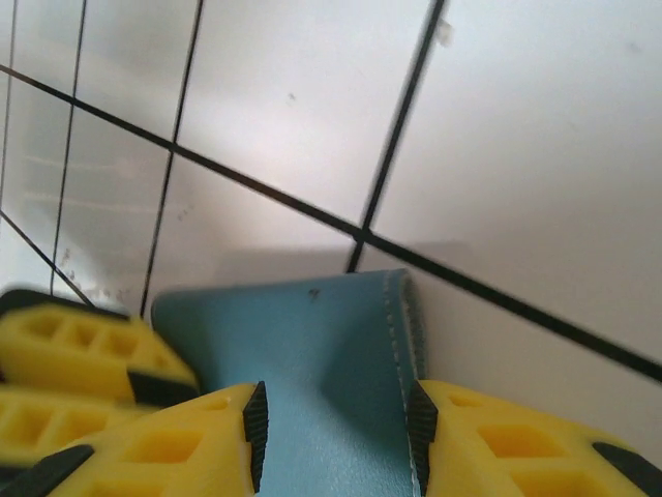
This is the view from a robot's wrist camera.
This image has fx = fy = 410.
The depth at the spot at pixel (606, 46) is 8.3 centimeters.
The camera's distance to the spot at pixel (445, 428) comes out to 6.9 centimeters.
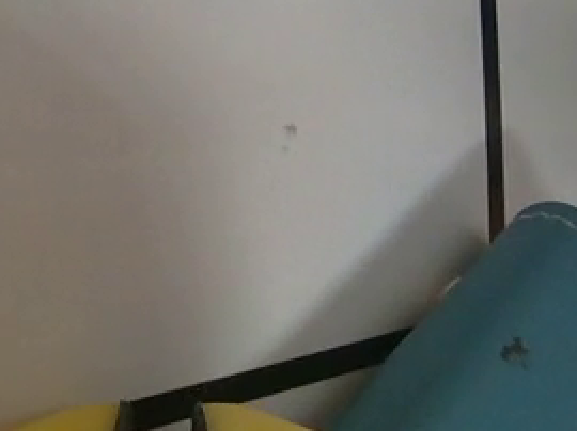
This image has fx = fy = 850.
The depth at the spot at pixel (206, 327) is 10.5 centimeters.
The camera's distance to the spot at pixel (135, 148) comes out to 9.6 centimeters.
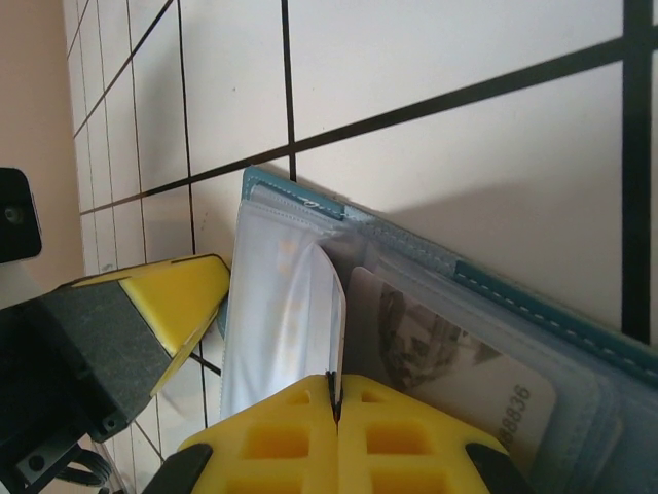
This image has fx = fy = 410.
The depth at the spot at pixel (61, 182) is 57.0 centimeters.
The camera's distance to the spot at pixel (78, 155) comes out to 50.9 centimeters.
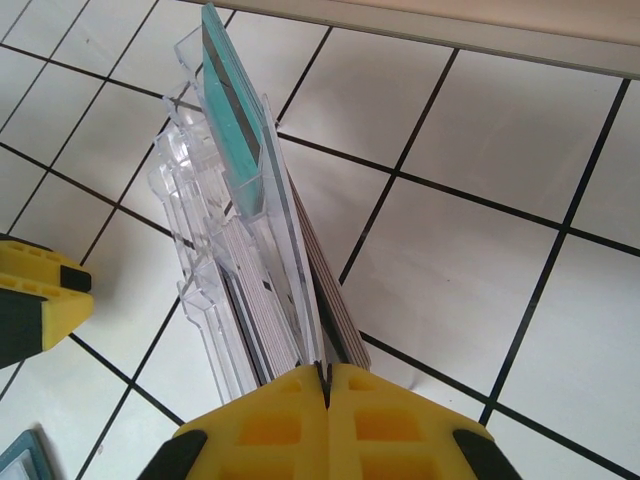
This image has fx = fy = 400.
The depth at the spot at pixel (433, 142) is 25.0 centimeters.
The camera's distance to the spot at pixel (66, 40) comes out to 41.5 centimeters.
